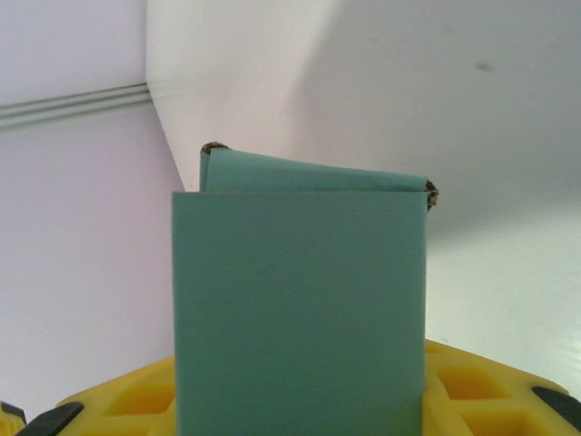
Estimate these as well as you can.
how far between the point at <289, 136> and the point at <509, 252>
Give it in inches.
6.6 in
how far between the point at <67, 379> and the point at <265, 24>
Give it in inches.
27.4 in
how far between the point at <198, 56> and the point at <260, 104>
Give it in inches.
5.8 in
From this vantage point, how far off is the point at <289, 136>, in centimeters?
25.8 cm
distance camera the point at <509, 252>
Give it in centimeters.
13.3 cm
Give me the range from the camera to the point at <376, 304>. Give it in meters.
0.059 m
